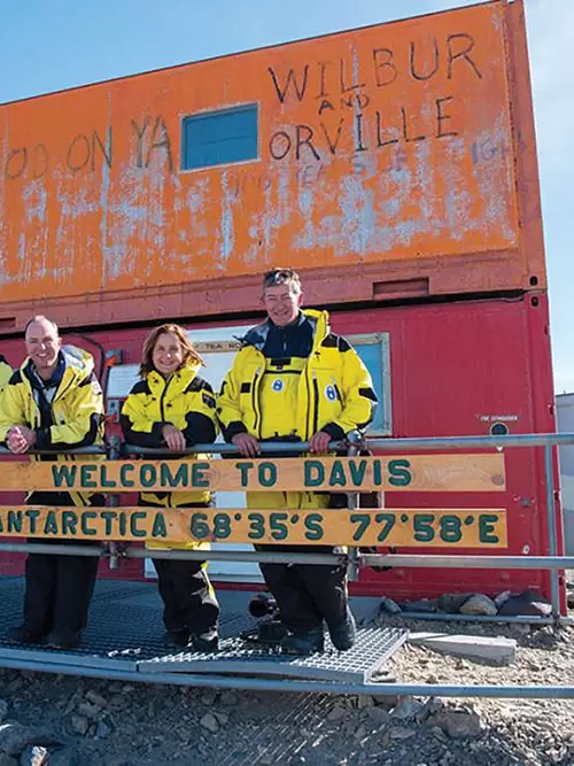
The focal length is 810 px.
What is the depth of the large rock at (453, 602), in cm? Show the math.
Edge pixels: (436, 599), (469, 599)
Physical size ~ 23.6 cm
Size in pixels = 469 - 436 = 33 px
Distance from the camera = focal length * physical size / size in pixels = 810 * 23.6 / 33 = 579.3 cm
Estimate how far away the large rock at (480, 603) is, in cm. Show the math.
Edge pixels: (458, 608), (497, 609)
Physical size ~ 27.6 cm
Size in pixels = sqrt((497 - 458)**2 + (609 - 608)**2) = 39 px
Distance from the camera = focal length * physical size / size in pixels = 810 * 27.6 / 39 = 573.2 cm
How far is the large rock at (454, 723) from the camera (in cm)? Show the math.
Edge pixels: (431, 721), (484, 723)
Physical size ~ 22.4 cm
Size in pixels = sqrt((484 - 431)**2 + (723 - 721)**2) = 53 px
Distance from the camera = focal length * physical size / size in pixels = 810 * 22.4 / 53 = 342.3 cm
